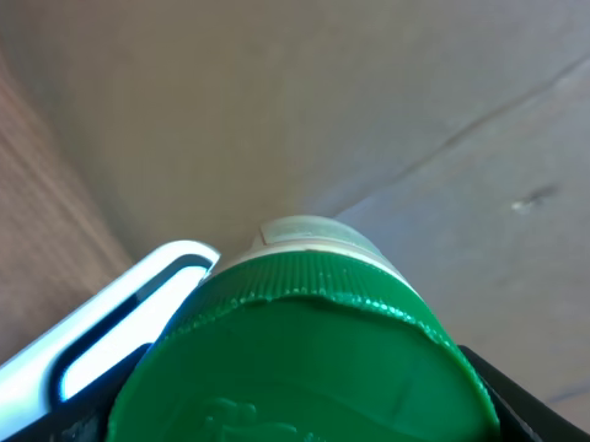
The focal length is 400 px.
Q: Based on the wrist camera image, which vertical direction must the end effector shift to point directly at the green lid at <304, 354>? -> up
